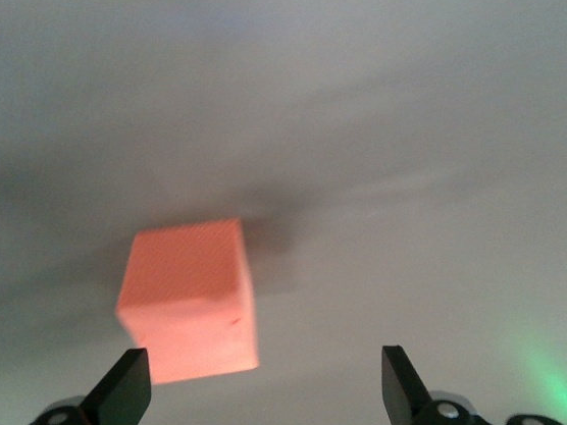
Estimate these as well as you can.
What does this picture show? An orange block sits on a plain grey surface near the black fingers of a gripper, with a green glow off to the right.
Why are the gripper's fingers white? They aren't white; they're black.
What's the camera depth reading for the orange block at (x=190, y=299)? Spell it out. eighteen centimetres
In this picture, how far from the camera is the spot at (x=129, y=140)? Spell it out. twenty-one centimetres
